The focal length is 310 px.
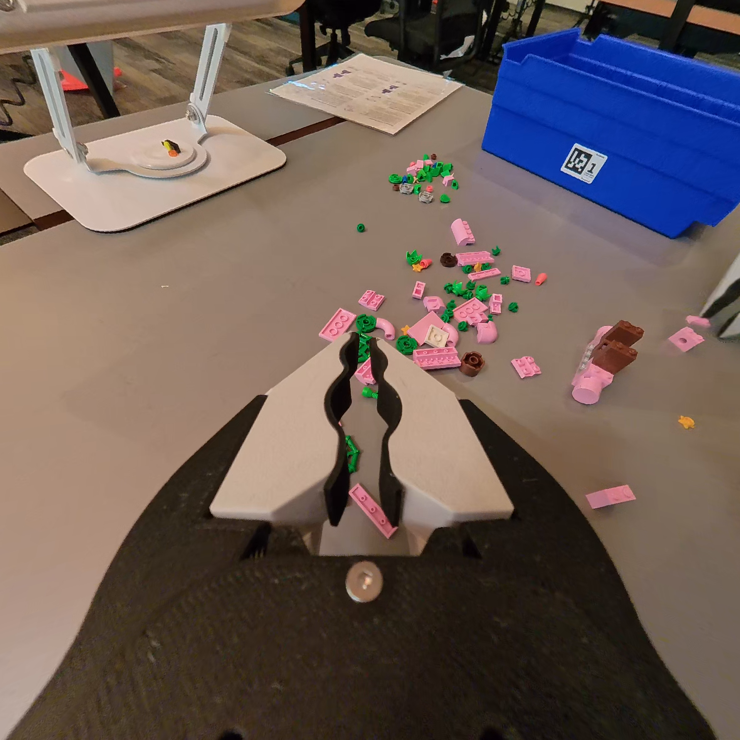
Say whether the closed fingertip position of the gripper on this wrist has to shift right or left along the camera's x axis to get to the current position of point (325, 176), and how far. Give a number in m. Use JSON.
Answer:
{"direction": "left", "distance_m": 0.052}

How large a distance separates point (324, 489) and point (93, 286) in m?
0.285

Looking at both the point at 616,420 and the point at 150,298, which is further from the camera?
the point at 150,298

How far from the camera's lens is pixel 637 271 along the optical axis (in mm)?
316

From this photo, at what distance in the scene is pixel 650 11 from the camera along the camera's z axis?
1039 millimetres

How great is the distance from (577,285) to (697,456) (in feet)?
0.545

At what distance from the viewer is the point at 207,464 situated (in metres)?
0.074

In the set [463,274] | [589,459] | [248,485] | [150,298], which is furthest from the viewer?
[463,274]

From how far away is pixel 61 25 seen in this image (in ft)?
0.588

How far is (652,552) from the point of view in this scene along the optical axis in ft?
0.576

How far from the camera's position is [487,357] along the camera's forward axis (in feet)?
0.790

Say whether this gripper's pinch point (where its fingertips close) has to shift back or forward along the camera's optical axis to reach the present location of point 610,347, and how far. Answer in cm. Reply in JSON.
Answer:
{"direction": "forward", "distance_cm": 5.6}

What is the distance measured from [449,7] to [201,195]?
220.4 centimetres

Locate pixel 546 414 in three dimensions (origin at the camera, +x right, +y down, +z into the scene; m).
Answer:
(0.124, 0.031, 0.218)

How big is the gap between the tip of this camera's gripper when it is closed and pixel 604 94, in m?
0.394

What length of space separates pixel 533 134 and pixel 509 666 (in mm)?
508

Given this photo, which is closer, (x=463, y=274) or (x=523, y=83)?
(x=463, y=274)

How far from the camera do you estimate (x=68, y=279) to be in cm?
24.4

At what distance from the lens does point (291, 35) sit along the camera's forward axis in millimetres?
3035

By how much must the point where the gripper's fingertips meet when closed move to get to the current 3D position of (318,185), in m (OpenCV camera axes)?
(-0.058, -0.194, 0.198)

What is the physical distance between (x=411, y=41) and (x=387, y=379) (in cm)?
240.0

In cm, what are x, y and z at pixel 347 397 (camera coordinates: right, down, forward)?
(-0.7, 0.9, 10.2)

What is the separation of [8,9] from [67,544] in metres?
0.275

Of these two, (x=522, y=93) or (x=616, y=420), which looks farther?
(x=522, y=93)

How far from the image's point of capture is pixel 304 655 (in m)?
0.043

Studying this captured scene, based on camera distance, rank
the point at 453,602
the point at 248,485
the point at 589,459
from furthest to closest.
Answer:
the point at 589,459 > the point at 248,485 > the point at 453,602

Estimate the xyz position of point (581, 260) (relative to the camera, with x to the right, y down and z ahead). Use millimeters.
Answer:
(216, -112, 318)
